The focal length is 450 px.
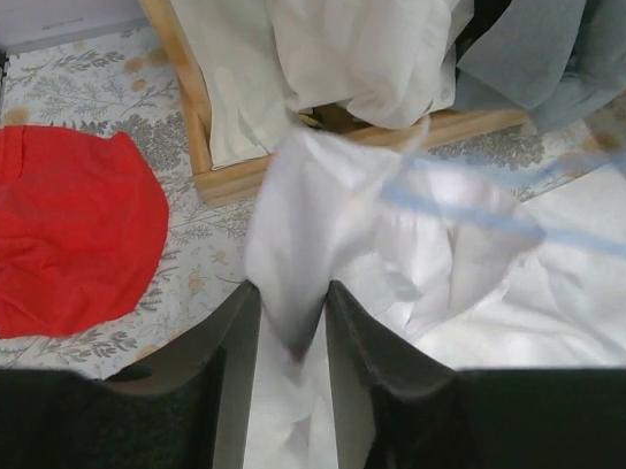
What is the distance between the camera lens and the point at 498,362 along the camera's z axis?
14.48 inches

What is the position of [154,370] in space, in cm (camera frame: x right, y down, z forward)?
(-2.7, 2.3, 7.6)

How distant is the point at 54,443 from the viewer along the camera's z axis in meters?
0.031

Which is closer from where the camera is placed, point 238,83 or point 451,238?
point 451,238

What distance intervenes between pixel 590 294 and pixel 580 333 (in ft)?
0.154

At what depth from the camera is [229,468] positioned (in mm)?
86

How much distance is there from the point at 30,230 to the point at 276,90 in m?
0.315

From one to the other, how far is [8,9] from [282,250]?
0.699 metres

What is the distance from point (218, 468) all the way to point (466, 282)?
0.361 m

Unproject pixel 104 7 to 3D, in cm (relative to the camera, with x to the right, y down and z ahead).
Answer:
(-30.2, -32.8, 63.2)

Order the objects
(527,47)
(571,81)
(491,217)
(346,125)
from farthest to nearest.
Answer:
(346,125), (491,217), (571,81), (527,47)

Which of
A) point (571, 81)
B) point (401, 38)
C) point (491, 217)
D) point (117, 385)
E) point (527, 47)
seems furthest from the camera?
point (491, 217)

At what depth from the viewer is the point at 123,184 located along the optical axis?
49.3 centimetres

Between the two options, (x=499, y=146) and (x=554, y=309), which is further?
(x=499, y=146)

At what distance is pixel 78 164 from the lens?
20.27 inches

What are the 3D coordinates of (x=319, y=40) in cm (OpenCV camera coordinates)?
(0.5, -17.2, 39.5)

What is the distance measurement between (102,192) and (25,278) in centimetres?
11.9

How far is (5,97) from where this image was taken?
610 millimetres

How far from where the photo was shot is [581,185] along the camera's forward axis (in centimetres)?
47.7

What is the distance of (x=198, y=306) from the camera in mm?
467

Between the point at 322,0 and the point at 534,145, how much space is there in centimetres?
30.2

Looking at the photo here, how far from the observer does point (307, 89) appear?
1.496ft
